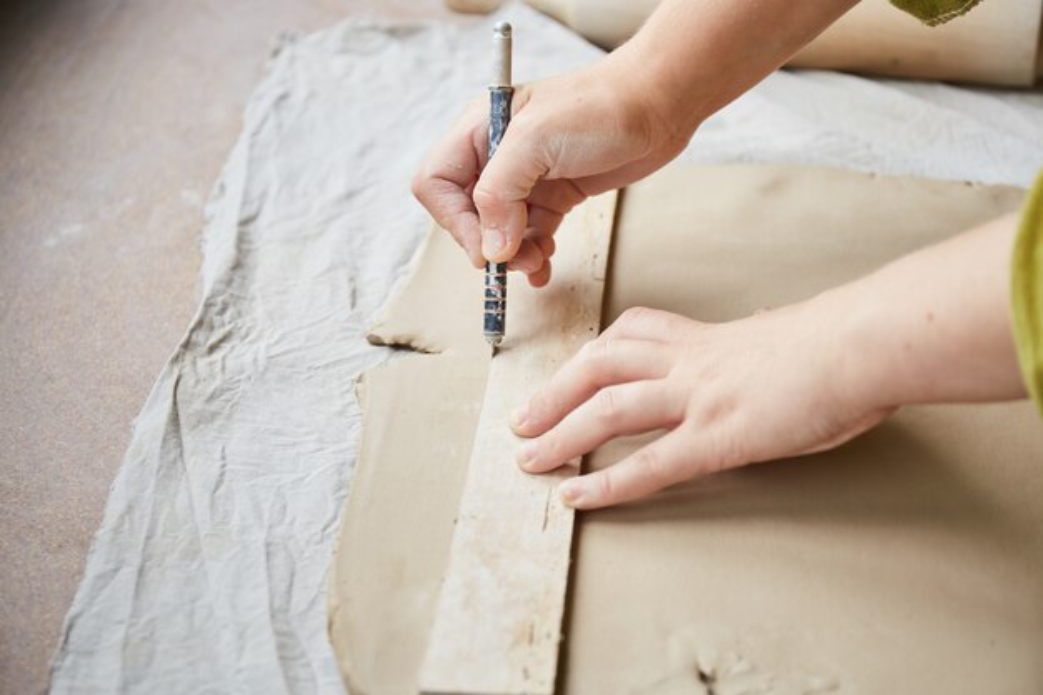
<question>How long is the pottery needle tool from one end to the other?
a) 36 millimetres
b) 140 millimetres
c) 71 millimetres
d) 276 millimetres</question>
<answer>b) 140 millimetres</answer>
<question>Please tell me the depth of the pottery needle tool as seen from the camera.
a) 729 millimetres
b) 1477 millimetres</question>
<answer>a) 729 millimetres</answer>
